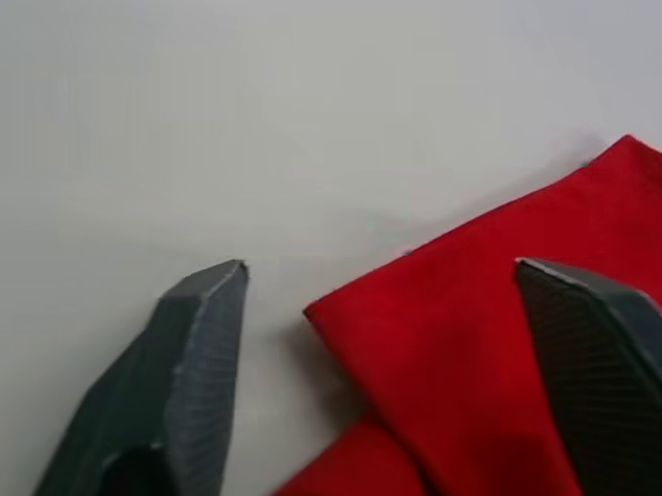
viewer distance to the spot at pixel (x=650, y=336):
67 millimeters
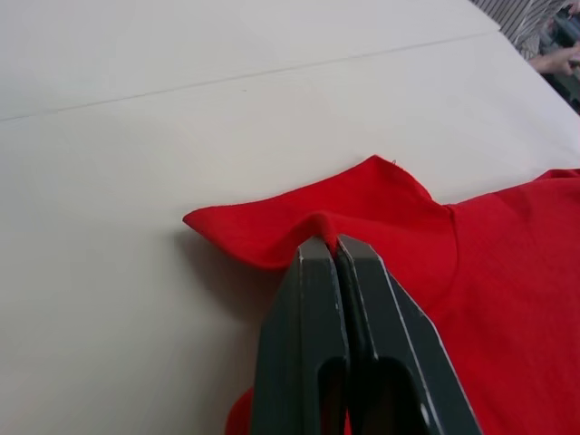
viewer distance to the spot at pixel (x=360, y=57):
259 millimeters
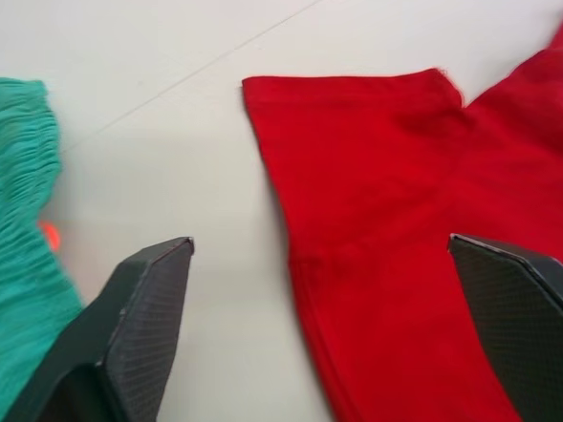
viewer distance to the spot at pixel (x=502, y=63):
258 millimeters
